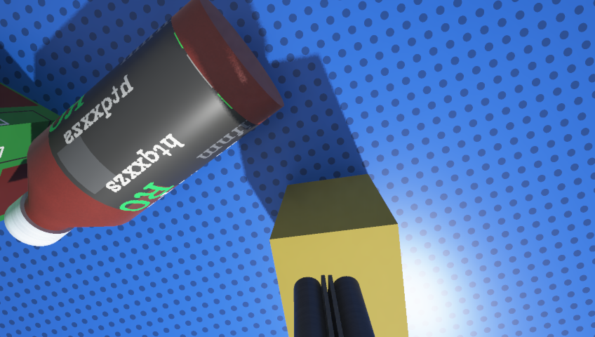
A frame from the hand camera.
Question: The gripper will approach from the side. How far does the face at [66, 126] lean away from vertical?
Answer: 53°

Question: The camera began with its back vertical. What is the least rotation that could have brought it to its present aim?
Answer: 76°

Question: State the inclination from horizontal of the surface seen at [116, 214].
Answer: 55°

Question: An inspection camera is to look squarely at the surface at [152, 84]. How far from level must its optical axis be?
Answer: 79°

